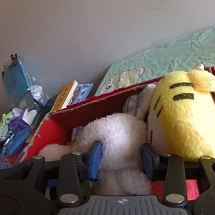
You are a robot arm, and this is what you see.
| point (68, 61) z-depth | 30 inches. |
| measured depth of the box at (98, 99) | 10 inches. |
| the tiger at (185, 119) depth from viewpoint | 5 inches. |
